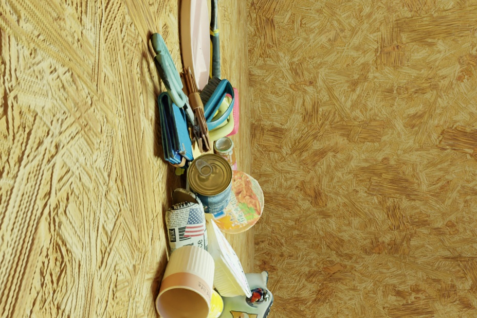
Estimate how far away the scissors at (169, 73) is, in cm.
72.9
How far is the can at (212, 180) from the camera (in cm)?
82.8
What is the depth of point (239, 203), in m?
1.11
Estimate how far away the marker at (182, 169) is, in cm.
89.1
